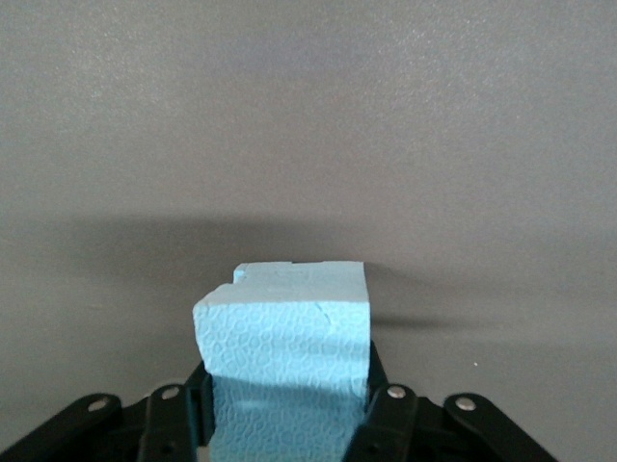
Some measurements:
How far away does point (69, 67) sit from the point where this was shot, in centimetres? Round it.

17

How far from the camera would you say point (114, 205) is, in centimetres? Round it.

18

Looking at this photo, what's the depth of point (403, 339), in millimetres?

190

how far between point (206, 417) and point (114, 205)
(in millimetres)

113

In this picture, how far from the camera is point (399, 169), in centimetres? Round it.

17

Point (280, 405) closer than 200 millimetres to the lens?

Yep

